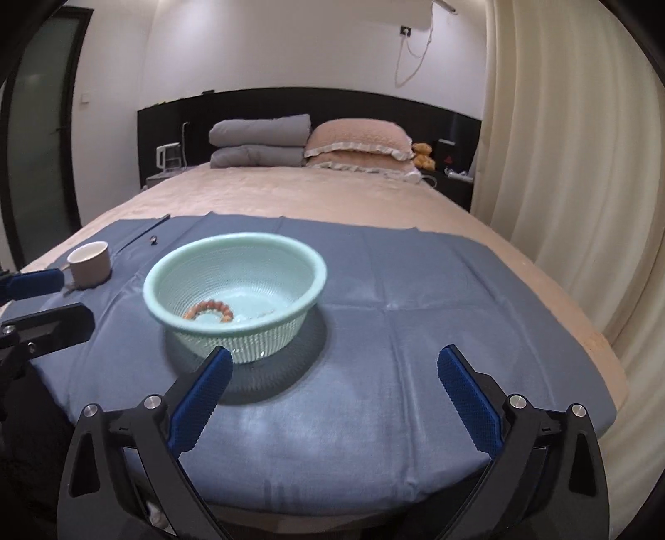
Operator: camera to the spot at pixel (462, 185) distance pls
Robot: Somewhere near 143.0 cm.
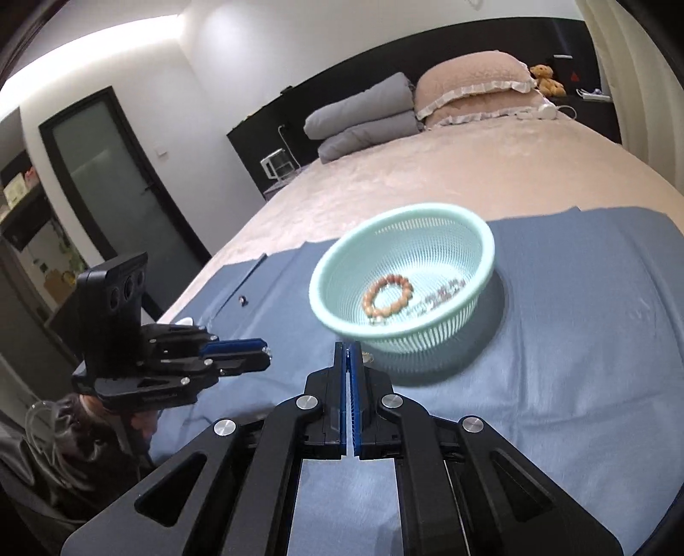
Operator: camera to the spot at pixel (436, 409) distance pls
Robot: Somewhere near 19.8 cm.
